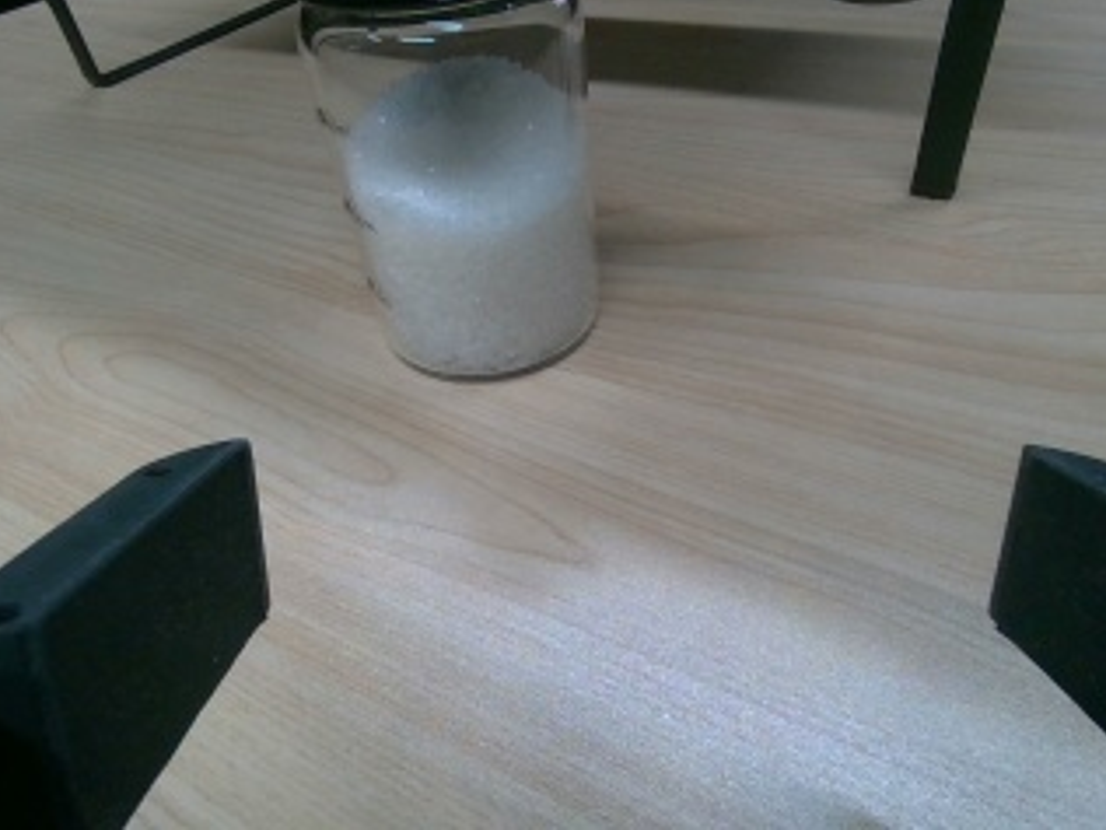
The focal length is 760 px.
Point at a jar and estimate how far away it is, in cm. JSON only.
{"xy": [449, 68], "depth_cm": 18.0}
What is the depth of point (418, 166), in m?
0.195
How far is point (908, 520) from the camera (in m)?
0.188
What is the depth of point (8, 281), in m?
0.313
